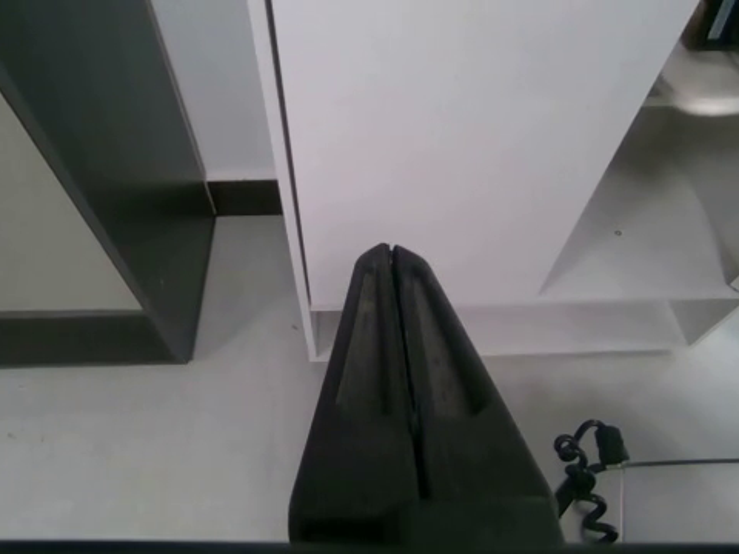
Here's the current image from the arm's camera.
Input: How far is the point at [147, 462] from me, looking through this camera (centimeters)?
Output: 63.2
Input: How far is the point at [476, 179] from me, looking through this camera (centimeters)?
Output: 44.6
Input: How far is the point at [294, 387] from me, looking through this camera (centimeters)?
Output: 69.5
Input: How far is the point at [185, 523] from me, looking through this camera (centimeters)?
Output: 59.8
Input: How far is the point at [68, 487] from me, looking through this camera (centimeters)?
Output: 61.0
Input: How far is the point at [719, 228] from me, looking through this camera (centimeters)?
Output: 64.1
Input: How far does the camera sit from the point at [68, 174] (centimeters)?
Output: 40.3
